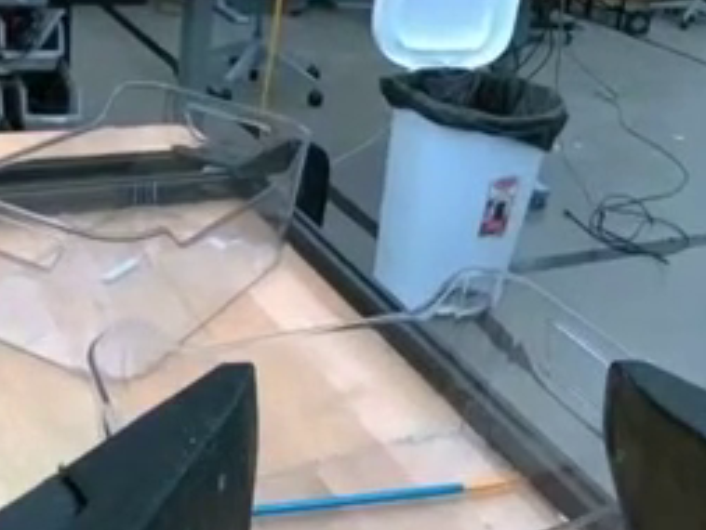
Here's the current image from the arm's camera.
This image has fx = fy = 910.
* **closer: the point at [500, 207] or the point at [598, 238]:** the point at [500, 207]
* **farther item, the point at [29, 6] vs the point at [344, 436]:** the point at [29, 6]
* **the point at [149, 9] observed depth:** 4.5 m
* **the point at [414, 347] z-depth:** 0.6 m
